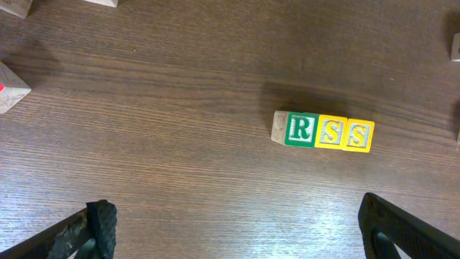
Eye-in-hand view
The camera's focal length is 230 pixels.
> How far does the arm still need to advance before the fingertips are even with the green-bordered cube near (x=295, y=128)? Roughly is fine.
11 cm
> Gripper needs to go left or right to reach the green-bordered cube near (x=295, y=128)?
right
> Measure how far the small cube near (x=15, y=89) is from the gripper's fingertips. Roughly is fine.
18 cm
